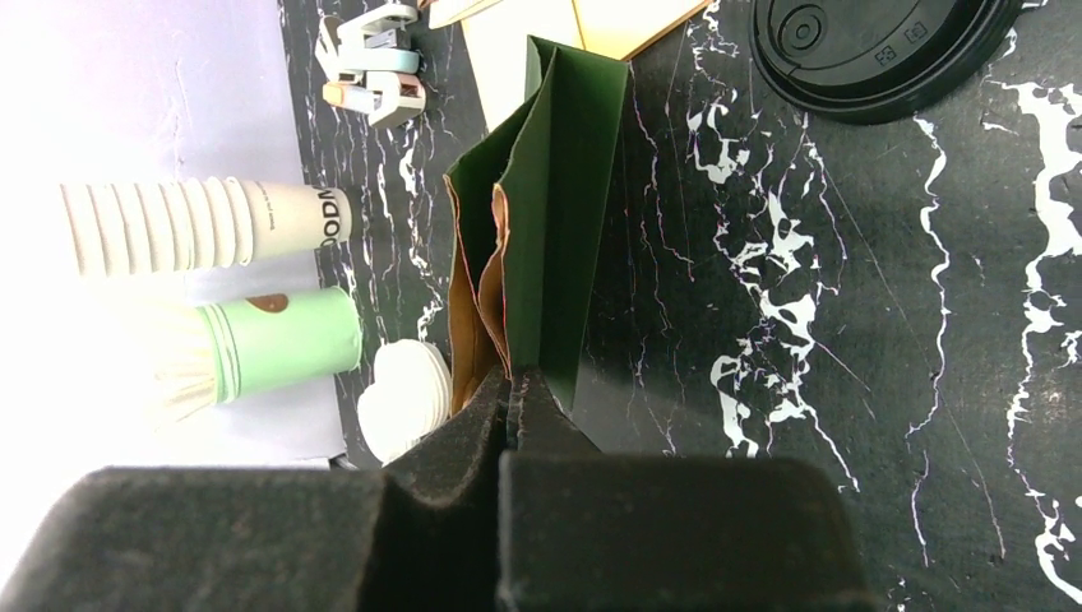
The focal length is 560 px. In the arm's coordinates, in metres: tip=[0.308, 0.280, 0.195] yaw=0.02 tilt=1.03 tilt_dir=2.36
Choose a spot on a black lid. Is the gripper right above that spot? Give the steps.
Black lid: pixel (861, 60)
Going straight down, the gripper lands at: (804, 296)
Offset right in the image ≈ 0.030 m
Offset up in the image ≈ 0.095 m
Image right, in the arm's axes = (cos(yaw), sin(yaw)) = (cos(0.02), sin(0.02)) = (1.000, 0.020)
Image up, in the arm's axes = (-sin(yaw), cos(yaw)) = (-0.020, 1.000)
Move = offset right × image right + offset up × image up = 0.030 × (1.000, 0.020) + 0.095 × (-0.020, 1.000) = (0.028, 0.096) m
Goal = tip + move = (0.308, 0.280) + (0.028, 0.096) = (0.336, 0.376) m
Distance to move = √(0.028² + 0.096²) = 0.100 m
Lined up (within 0.02 m)? 0.100 ≥ 0.02, so no
